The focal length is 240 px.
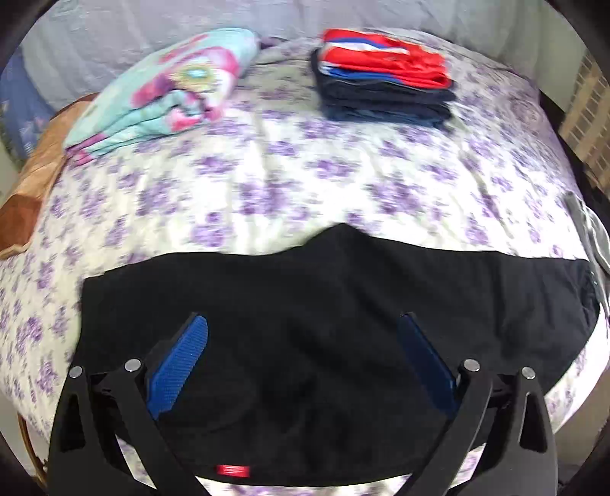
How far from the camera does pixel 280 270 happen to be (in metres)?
0.20

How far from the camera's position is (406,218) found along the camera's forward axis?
243 mm

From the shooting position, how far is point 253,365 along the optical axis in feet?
0.53

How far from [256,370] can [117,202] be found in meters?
0.30

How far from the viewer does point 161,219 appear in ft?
0.77

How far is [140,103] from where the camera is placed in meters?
0.27

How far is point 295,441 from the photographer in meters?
0.13

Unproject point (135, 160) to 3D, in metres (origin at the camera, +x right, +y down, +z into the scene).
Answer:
(-0.280, -0.152, 0.300)

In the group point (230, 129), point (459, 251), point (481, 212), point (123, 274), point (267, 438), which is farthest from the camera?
point (230, 129)

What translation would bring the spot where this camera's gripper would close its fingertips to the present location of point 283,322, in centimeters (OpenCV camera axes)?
(-1.4, 2.0, 4.4)

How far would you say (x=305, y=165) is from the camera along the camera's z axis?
284mm

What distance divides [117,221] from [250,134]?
0.23 m

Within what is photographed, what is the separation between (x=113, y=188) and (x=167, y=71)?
0.22m

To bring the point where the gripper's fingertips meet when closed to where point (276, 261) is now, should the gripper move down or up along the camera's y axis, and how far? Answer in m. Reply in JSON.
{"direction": "up", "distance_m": 0.026}

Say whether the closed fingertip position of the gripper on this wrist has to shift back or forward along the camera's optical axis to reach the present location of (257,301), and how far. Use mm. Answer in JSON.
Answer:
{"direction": "forward", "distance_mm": 50}

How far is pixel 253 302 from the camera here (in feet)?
0.59

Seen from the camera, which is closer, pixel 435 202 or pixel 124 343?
pixel 124 343

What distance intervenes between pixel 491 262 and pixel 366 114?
0.30 meters

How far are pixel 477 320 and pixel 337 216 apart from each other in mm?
183

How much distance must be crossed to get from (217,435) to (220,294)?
116 mm

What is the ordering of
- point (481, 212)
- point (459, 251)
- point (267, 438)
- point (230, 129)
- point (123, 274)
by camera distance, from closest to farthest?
point (267, 438) < point (123, 274) < point (459, 251) < point (481, 212) < point (230, 129)

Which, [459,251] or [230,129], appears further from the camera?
[230,129]

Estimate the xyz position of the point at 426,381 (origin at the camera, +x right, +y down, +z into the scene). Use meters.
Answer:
(0.049, 0.051, 0.072)

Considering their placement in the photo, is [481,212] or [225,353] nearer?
[225,353]

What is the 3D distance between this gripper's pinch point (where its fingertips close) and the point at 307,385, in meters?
0.07

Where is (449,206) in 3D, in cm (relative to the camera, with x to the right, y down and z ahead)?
(18.5, -5.5, 24.8)

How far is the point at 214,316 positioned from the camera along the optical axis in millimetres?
169
